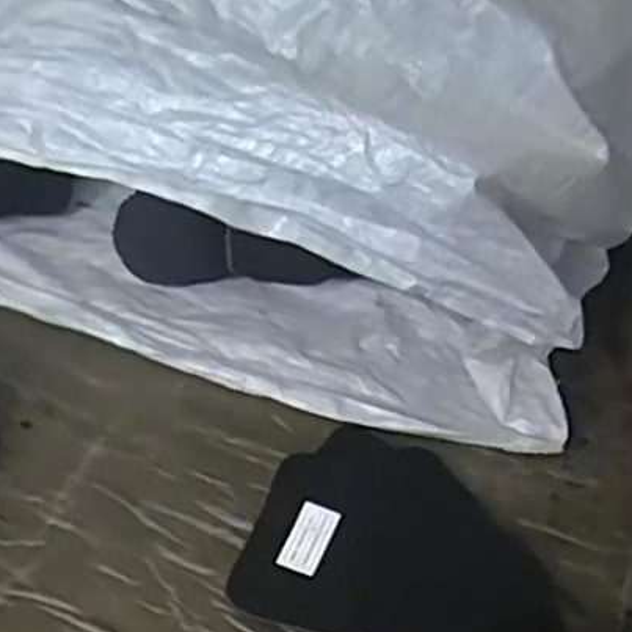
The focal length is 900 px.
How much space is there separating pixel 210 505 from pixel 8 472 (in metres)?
0.122

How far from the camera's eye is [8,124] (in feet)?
1.482

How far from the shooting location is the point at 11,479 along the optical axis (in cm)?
51.3

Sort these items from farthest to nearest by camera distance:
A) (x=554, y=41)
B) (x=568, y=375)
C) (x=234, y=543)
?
1. (x=568, y=375)
2. (x=234, y=543)
3. (x=554, y=41)

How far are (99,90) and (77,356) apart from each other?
21.0 centimetres

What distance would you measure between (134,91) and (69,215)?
0.867ft

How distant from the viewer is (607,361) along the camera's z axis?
632 mm

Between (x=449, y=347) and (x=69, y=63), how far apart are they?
1.008 ft

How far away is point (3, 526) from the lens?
490mm

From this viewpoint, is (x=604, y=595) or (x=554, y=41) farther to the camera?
(x=604, y=595)

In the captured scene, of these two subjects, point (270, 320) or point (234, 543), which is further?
point (270, 320)

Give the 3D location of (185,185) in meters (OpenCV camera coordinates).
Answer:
(-0.065, -0.064, 0.443)

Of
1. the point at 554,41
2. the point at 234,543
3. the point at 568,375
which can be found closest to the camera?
the point at 554,41

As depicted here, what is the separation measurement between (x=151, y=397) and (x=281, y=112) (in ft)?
0.723

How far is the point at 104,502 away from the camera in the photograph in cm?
50.8

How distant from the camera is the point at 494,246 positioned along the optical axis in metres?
0.441

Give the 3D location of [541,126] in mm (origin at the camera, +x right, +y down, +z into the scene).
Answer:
(109, -93, 465)

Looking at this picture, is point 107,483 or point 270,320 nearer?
point 107,483

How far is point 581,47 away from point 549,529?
259 millimetres

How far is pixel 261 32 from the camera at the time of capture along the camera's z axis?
1.520ft

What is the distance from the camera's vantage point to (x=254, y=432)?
1.831 ft

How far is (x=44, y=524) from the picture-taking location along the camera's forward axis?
493 millimetres

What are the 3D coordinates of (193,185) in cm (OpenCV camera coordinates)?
(-6.1, -6.4, 44.2)
